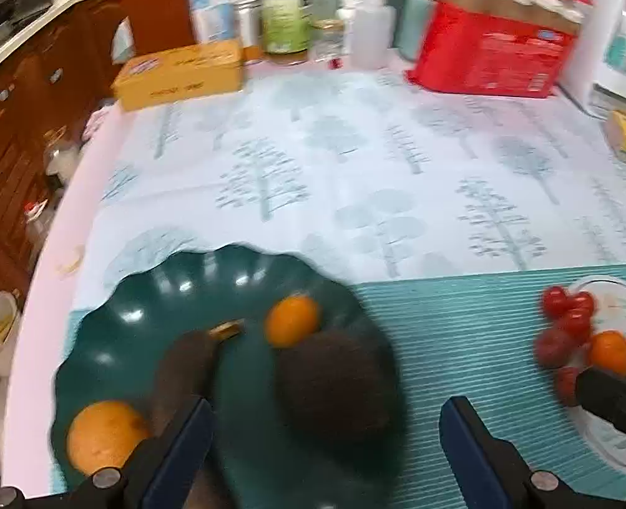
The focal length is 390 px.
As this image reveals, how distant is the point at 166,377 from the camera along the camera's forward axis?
0.211m

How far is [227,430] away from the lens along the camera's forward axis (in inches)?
8.66

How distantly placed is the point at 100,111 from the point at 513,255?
217.2cm

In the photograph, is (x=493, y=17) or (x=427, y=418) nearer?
(x=427, y=418)

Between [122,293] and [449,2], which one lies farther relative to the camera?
[449,2]

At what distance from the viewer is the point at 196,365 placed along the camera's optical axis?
0.222 meters

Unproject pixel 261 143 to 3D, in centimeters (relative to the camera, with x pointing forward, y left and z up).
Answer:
(41.5, 5.8, 12.5)

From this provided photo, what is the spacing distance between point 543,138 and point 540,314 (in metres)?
0.314

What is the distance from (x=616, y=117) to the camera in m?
0.461

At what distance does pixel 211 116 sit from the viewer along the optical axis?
0.455 metres

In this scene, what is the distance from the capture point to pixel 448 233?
13.22 inches

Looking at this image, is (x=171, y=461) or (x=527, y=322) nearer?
(x=171, y=461)

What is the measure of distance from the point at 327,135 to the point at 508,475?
0.405 m

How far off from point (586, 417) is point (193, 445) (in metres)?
0.292

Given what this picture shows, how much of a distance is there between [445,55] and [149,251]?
0.444 meters

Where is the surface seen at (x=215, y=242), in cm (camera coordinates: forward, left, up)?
(32.5, 8.4, 1.1)

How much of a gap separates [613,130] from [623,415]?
2.016 feet

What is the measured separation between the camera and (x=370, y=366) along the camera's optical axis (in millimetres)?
206

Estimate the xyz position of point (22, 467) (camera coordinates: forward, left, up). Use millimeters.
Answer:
(196, 225, -152)

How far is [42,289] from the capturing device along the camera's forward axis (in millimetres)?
295

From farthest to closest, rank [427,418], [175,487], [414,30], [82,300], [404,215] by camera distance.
[414,30] > [404,215] > [82,300] > [427,418] > [175,487]

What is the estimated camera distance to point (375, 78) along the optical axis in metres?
0.530

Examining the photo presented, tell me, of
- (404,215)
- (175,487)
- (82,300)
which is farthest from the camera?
(404,215)
